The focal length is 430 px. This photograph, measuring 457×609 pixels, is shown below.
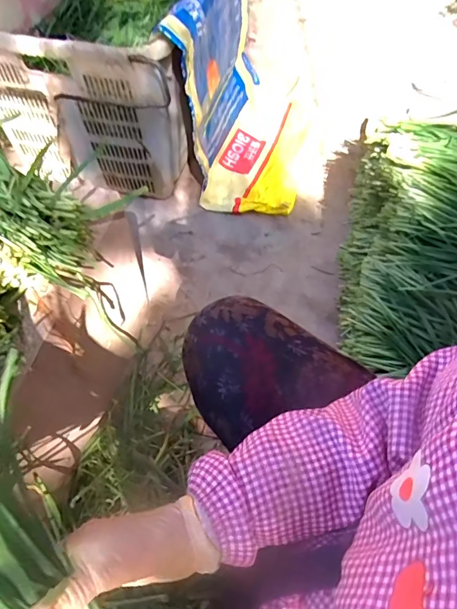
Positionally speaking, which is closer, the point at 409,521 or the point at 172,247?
the point at 409,521

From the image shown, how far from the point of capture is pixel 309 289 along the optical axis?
100.1cm

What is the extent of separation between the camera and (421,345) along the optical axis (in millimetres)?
760

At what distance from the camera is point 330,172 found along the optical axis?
1.24 m

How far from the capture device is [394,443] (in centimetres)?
31.6

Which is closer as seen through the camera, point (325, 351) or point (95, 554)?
point (95, 554)

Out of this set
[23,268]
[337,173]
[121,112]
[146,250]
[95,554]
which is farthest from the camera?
[337,173]

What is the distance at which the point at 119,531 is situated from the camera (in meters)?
0.30

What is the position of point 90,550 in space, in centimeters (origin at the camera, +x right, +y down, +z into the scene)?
(-9.7, 17.4, 29.2)

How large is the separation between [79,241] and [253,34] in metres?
1.43

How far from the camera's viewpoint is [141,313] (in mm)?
895

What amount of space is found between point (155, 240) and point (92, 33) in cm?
54.9

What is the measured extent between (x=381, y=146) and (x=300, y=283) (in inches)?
13.24

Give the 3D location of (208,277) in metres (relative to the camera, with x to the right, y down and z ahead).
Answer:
(-0.045, -0.057, 1.020)

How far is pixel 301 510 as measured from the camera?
323mm

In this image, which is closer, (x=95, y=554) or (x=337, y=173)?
(x=95, y=554)

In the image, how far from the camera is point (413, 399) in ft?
1.09

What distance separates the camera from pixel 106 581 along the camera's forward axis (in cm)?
27.7

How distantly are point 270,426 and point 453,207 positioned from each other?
1.997ft

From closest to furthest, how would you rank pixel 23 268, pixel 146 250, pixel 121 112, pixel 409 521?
1. pixel 409 521
2. pixel 23 268
3. pixel 121 112
4. pixel 146 250

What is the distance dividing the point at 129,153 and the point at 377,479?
93.2 centimetres

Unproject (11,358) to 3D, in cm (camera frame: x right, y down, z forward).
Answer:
(-16.6, 4.3, 33.9)

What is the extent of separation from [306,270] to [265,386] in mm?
657
